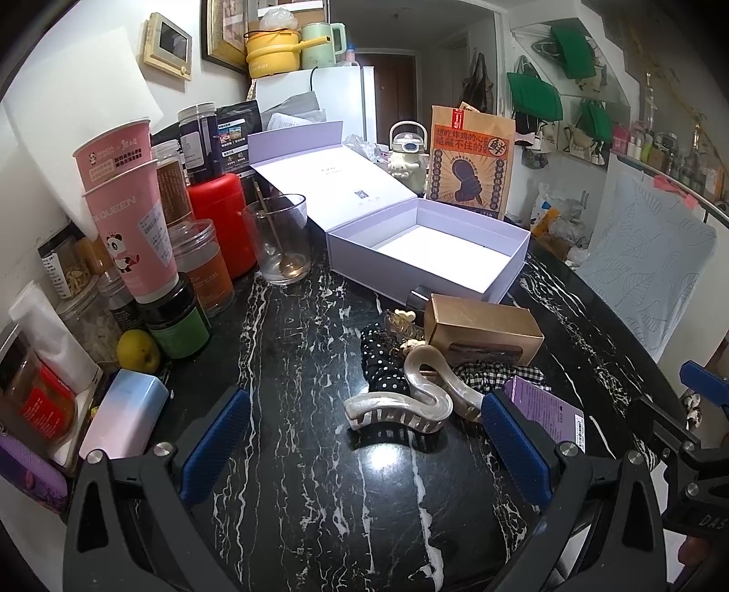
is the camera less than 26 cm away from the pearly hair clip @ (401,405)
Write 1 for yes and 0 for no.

1

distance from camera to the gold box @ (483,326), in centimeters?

The camera is 20.7 cm from the gold box @ (483,326).

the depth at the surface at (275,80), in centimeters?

81.2 cm or so.

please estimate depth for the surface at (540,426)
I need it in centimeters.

I'd say 7.6 cm.

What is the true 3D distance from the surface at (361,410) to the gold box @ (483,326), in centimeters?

It's about 11.4 cm.

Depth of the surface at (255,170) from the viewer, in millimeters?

Looks like 422 mm.

